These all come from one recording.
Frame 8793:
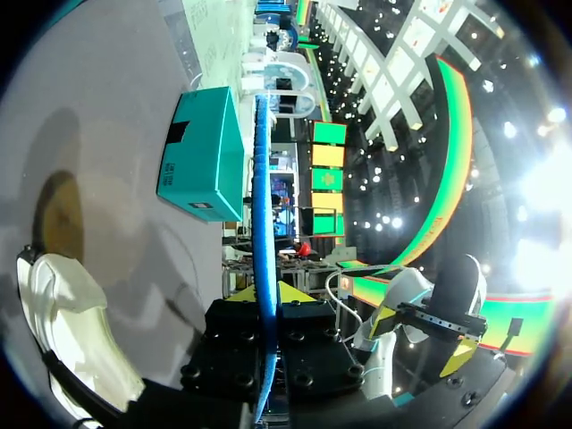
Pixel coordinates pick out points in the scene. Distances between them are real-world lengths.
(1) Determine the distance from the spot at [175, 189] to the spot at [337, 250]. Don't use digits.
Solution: six hundred eighty-one centimetres
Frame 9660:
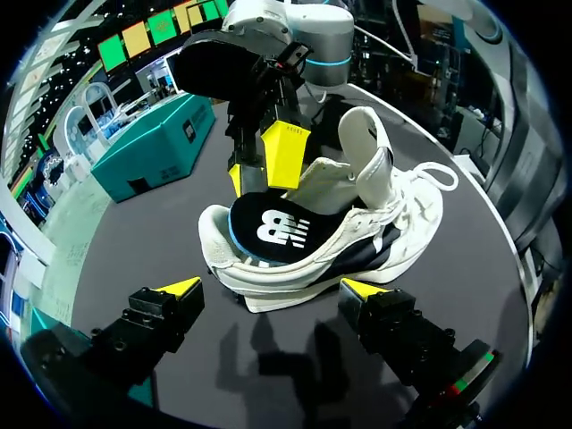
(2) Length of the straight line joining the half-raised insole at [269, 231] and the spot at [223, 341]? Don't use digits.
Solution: fifteen centimetres
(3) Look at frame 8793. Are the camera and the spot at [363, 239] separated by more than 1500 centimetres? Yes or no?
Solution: no
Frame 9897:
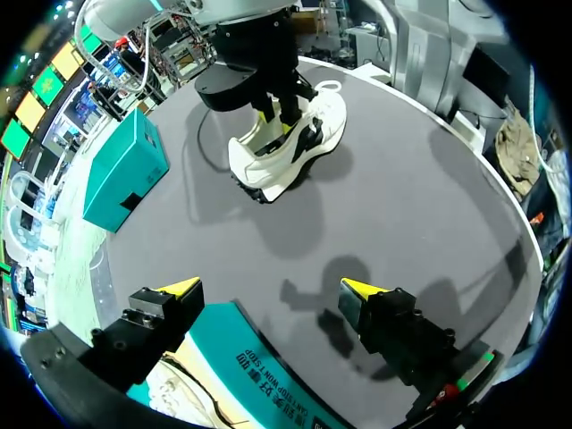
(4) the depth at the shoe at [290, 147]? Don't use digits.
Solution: twenty-eight centimetres
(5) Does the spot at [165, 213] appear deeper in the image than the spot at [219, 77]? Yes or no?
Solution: yes
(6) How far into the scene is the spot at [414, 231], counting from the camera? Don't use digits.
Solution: twenty-six centimetres
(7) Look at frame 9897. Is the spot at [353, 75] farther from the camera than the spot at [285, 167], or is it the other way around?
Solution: the spot at [353, 75]
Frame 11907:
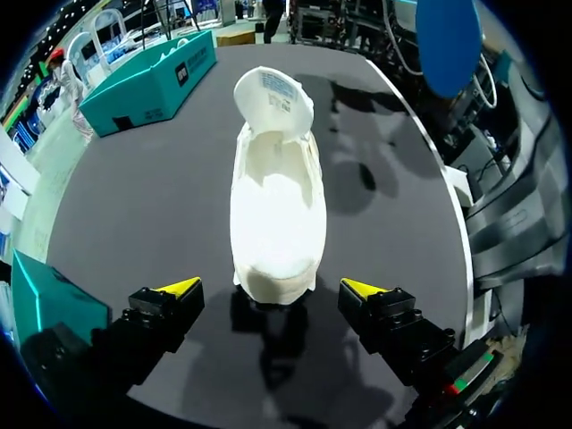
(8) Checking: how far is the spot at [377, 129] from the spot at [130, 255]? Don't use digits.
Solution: fifty-one centimetres
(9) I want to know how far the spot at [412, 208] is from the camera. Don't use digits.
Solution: twenty-six centimetres
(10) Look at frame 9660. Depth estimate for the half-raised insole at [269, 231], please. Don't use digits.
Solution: fourteen centimetres
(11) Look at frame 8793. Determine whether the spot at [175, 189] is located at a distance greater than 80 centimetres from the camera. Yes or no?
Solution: no
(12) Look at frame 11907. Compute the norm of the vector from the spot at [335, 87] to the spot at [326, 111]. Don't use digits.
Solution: fourteen centimetres
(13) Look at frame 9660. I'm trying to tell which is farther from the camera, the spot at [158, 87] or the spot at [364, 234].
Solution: the spot at [158, 87]
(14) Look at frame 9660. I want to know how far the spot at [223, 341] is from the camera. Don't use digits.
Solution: seventeen centimetres
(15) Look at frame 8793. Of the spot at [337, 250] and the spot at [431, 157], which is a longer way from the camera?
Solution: the spot at [337, 250]
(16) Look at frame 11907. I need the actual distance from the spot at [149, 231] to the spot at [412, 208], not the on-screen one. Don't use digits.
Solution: forty-one centimetres
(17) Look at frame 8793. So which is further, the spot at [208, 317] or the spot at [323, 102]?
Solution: the spot at [323, 102]
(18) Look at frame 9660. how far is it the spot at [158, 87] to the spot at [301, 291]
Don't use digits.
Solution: six hundred eighty-eight centimetres
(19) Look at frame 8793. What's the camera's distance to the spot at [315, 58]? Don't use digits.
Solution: six hundred fifty-one centimetres
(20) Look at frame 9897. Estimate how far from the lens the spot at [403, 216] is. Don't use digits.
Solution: twenty-seven centimetres
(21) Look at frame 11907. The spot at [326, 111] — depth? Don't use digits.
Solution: thirty-five centimetres
